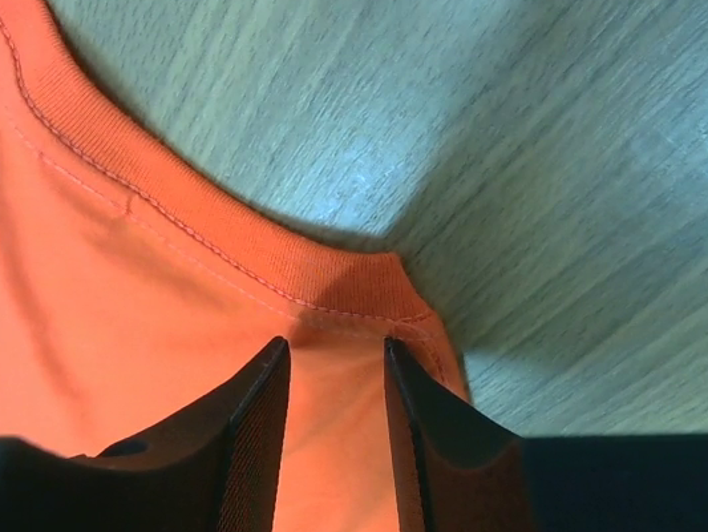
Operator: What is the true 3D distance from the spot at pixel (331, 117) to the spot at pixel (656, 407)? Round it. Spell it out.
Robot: eleven centimetres
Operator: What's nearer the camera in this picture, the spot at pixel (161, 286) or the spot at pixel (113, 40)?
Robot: the spot at pixel (113, 40)
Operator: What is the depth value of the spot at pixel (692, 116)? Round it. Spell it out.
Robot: ten centimetres
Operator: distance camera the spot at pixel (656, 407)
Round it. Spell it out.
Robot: thirteen centimetres
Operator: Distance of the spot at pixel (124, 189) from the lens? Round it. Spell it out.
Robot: sixteen centimetres
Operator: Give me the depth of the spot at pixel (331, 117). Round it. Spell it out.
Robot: thirteen centimetres
